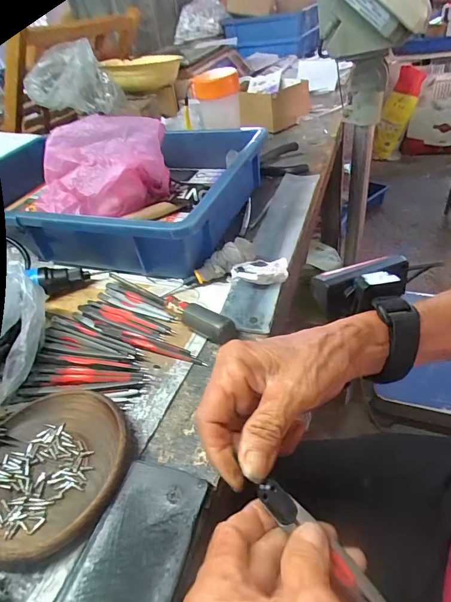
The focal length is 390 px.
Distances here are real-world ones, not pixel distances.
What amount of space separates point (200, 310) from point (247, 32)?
4.192 ft

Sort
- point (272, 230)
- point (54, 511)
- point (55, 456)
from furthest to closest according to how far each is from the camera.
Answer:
point (272, 230)
point (55, 456)
point (54, 511)

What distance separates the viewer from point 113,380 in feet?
1.064

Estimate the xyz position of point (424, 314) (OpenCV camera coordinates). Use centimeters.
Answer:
(13.7, 0.9, 26.7)

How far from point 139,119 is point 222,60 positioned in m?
0.778

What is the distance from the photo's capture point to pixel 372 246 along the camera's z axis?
4.927 feet

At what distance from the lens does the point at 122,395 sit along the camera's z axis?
0.317 m

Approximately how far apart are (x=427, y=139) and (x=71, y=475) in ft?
7.754

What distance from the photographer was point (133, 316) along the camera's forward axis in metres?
0.385

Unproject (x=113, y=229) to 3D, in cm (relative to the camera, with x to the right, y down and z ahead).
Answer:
(-11.4, -7.3, 39.6)

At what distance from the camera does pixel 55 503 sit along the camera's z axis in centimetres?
25.1

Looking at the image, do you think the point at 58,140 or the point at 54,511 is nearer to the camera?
the point at 54,511

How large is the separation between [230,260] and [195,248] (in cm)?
4.0

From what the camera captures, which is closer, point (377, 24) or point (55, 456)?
point (55, 456)

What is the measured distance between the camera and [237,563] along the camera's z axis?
170mm

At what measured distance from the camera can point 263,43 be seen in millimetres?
1313

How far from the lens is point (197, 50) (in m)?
1.239

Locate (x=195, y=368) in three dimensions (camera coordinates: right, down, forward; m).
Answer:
(-0.026, 0.058, 0.334)

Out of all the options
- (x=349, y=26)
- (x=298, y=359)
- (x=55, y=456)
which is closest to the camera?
(x=298, y=359)

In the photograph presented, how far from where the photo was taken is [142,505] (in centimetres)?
23.9

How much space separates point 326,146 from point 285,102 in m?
0.159

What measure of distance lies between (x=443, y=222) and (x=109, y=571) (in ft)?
5.572

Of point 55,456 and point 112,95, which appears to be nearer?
point 55,456
